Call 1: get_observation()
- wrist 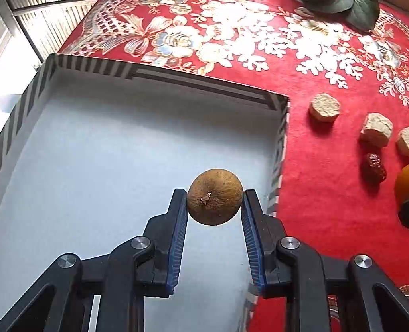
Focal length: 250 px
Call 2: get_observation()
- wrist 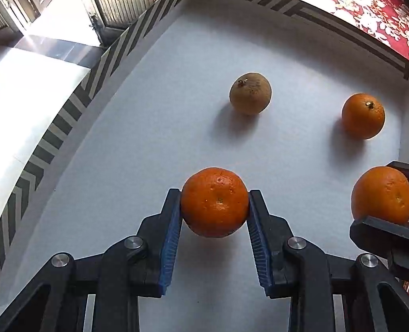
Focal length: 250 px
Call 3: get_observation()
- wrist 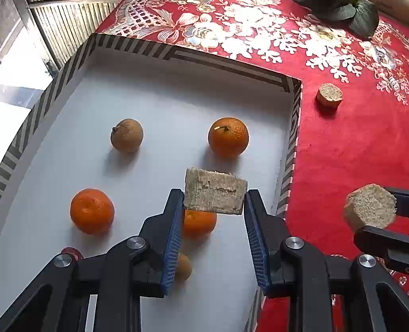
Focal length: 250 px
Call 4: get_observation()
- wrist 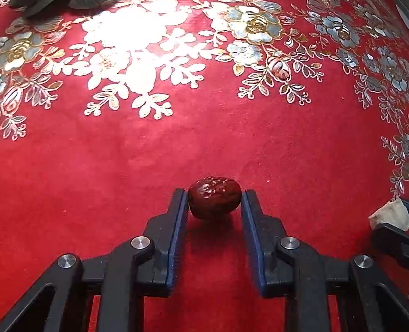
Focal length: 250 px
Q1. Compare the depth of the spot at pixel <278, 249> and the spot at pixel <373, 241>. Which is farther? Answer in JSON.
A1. {"value": "spot at pixel <373, 241>"}

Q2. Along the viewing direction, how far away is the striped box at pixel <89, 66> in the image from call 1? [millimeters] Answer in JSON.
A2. {"value_mm": 192}

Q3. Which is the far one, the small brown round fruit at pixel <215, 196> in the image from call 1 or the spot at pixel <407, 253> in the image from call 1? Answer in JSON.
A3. {"value": "spot at pixel <407, 253> in the image from call 1"}

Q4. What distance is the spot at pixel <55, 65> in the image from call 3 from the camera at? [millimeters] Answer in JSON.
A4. {"value_mm": 1030}

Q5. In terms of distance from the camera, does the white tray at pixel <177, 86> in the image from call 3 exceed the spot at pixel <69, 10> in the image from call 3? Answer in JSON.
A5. {"value": false}

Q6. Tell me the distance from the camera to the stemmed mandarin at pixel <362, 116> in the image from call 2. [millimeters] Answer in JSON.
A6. {"value_mm": 133}

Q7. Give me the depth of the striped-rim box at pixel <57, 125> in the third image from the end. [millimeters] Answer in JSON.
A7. {"value_mm": 126}

